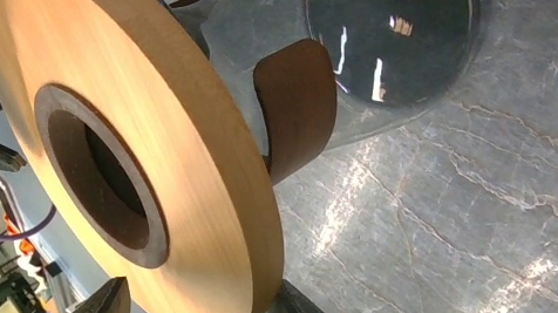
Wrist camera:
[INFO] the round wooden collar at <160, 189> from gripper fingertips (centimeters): 4.0
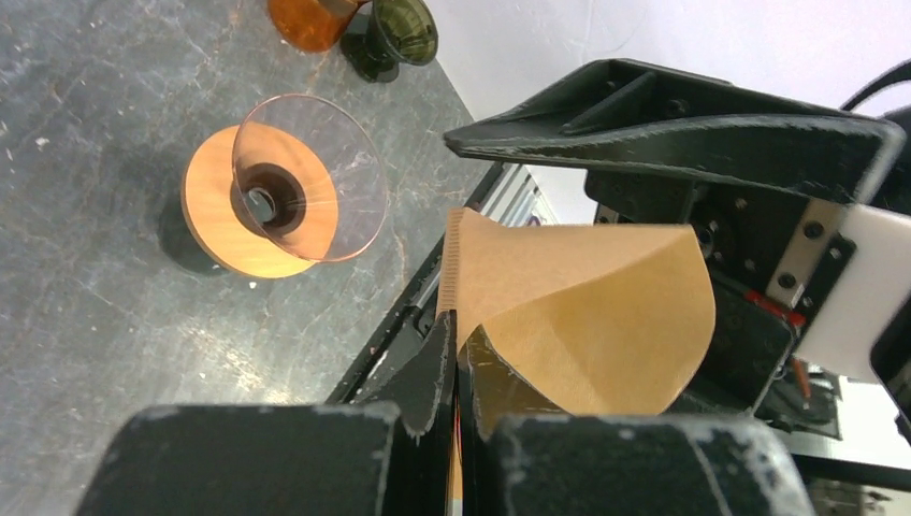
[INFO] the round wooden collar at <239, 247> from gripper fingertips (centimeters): 24.9
